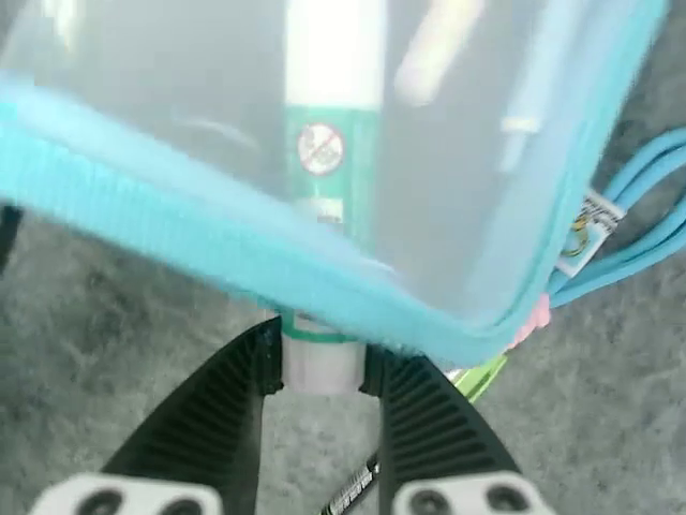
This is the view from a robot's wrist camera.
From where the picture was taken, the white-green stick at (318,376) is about 5 inches away.
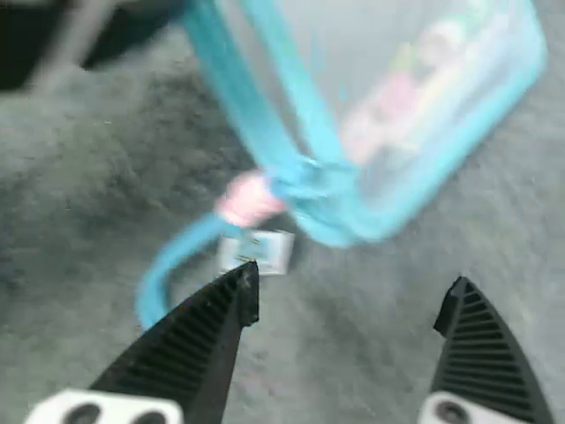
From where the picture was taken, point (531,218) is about 10 inches away.
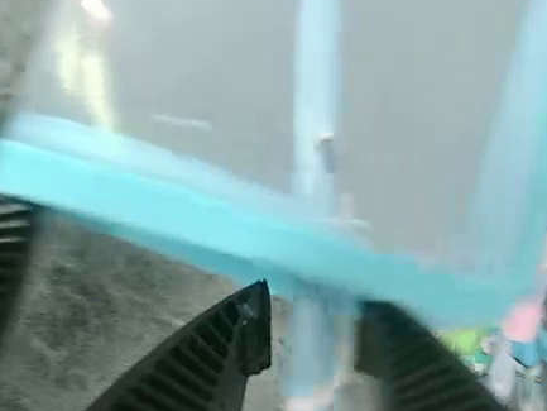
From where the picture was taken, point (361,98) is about 7 inches away.
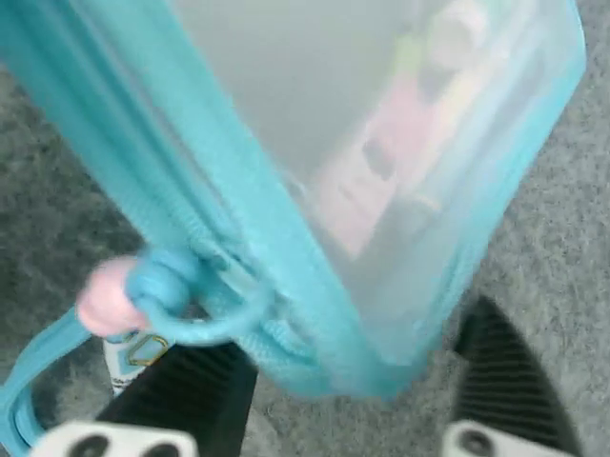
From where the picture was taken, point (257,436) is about 7 inches away.
